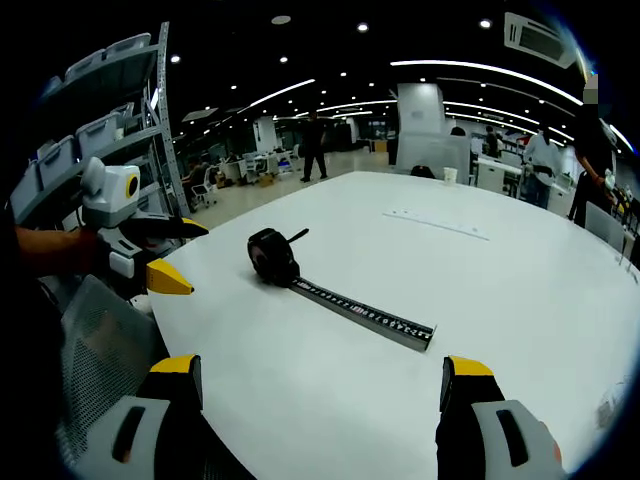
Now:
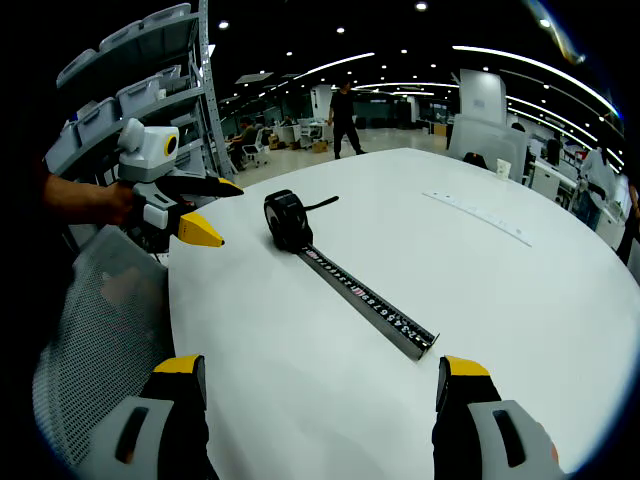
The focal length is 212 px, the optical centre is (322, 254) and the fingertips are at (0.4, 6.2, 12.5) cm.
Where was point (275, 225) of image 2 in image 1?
[262, 263]
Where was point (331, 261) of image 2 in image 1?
[323, 288]
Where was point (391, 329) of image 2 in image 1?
[395, 333]
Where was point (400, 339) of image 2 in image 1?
[404, 338]
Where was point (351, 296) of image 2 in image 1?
[352, 314]
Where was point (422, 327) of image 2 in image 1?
[420, 324]
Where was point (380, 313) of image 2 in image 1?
[382, 322]
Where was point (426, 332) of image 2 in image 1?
[425, 327]
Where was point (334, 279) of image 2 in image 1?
[332, 304]
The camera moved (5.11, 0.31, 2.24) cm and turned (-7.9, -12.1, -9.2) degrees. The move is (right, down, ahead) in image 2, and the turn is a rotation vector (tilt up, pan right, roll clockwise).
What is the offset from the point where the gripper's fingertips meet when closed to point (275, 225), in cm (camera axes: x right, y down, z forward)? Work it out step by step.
Match in image 1: (262, 263)
Lens distortion: small
Corrected for the turn = (262, 263) rotated by (7.9, 12.1, 9.2) degrees = (310, 228)
Shift in x = 310 - 275 = 35 px
Pixels from centre = 310 - 322 = -12 px
Depth = (focal length · move right - pixels from centre · move ahead) / shift = (212 · 5.11 - (-12) · 2.24) / 35 = (1083.32 - (-26.88)) / 35 = 1110.2 / 35 = 31.7 cm
Right of the camera ≈ -7.2 cm
Down from the camera ≈ -4.5 cm
From the fingertips = (right, down, depth) - fingertips = (-7.2, -4.5, 31.7) - (0.4, 6.2, 12.5) = (-7.6, -10.7, 19.2) cm
Is that point where the fingertips would close? no
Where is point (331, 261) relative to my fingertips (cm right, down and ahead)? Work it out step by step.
Match in image 1: (323, 288)
Lens distortion: small
Corrected for the turn = (323, 288) rotated by (7.9, 12.1, 9.2) degrees = (365, 262)
Shift in x = 365 - 331 = 34 px
Pixels from centre = 365 - 322 = 43 px
Depth = (focal length · move right - pixels from centre · move ahead) / shift = (212 · 5.11 - 43 · 2.24) / 34 = (1083.32 - 96.32) / 34 = 987 / 34 = 29.0 cm
Right of the camera = (x - centre x) · depth / focal length = (331 - 322) · 29.0 / 212 = 1.2 cm
Down from the camera = (y - centre y) · depth / focal length = (261 - 254) · 29.0 / 212 = 1.0 cm
From the fingertips = (right, down, depth) - fingertips = (1.2, 1.0, 29.0) - (0.4, 6.2, 12.5) = (0.8, -5.2, 16.5) cm
Is that point where the fingertips would close? no
